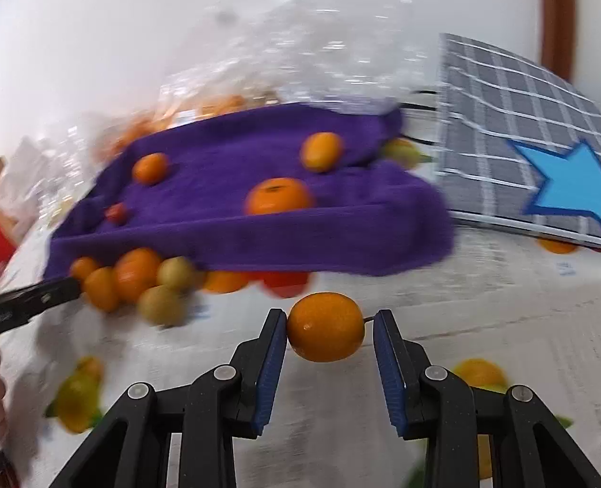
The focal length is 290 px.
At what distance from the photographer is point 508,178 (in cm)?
17.9

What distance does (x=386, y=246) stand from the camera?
0.161 m

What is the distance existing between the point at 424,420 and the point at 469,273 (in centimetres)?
12.1

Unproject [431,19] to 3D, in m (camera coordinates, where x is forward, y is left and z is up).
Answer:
(0.345, -0.206, 0.376)

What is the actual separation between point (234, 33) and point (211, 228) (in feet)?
1.215

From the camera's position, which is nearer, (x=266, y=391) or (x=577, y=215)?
(x=266, y=391)

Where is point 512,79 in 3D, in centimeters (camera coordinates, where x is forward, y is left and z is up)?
(24.2, -24.9, 20.2)

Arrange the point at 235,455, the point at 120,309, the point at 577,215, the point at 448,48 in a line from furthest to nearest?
the point at 448,48 → the point at 120,309 → the point at 577,215 → the point at 235,455

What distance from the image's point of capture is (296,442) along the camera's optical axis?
0.371 ft

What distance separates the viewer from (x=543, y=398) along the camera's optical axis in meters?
0.092

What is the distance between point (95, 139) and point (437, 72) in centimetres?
59.6

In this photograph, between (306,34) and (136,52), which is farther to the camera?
(136,52)

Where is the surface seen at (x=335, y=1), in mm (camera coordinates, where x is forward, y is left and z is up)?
(256, -32, 286)

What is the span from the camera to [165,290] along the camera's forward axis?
0.170m

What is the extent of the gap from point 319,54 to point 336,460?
39.7cm

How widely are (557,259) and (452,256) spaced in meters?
0.082

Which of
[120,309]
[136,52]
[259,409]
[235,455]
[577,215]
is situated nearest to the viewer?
[259,409]

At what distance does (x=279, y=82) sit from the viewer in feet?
1.121

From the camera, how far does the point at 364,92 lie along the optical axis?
28.5 centimetres

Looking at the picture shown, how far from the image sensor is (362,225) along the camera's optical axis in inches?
6.28

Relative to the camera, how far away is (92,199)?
279 mm

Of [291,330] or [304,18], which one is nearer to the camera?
[291,330]

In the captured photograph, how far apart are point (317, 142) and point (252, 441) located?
0.735ft
